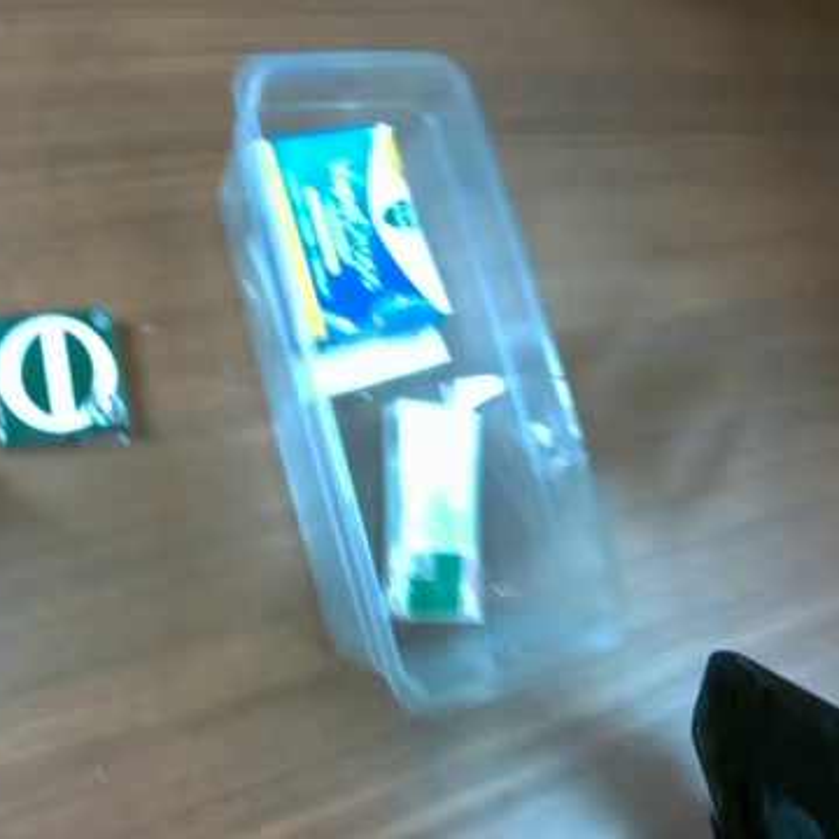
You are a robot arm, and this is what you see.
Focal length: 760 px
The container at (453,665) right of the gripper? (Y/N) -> Y
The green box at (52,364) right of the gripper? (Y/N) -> N
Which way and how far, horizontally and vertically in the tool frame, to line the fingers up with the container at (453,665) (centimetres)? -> It's 6.7 cm right and 24.4 cm down in the gripper's frame.
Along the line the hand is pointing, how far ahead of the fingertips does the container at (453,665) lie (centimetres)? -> Approximately 25.7 cm.
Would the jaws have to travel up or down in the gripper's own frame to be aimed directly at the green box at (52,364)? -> For pointing at the green box at (52,364), the required vertical shift in the end effector's frame is down.
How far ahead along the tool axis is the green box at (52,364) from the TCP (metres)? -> About 0.275 m, forward only.
